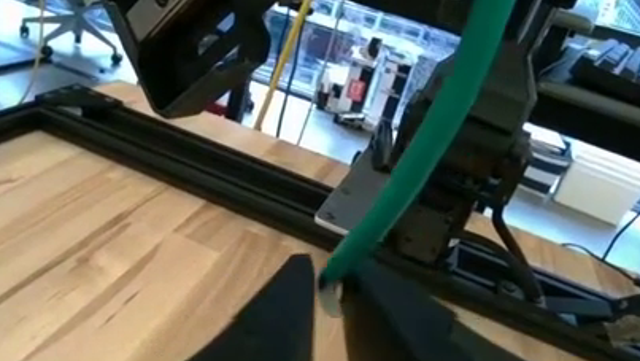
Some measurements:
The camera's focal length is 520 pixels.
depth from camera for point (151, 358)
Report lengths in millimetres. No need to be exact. Around 278 millimetres.
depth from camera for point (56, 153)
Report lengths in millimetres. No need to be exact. Around 438 millimetres.
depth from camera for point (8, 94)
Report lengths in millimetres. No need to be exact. Around 2399 millimetres.
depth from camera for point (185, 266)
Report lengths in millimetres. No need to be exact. Around 356 millimetres.
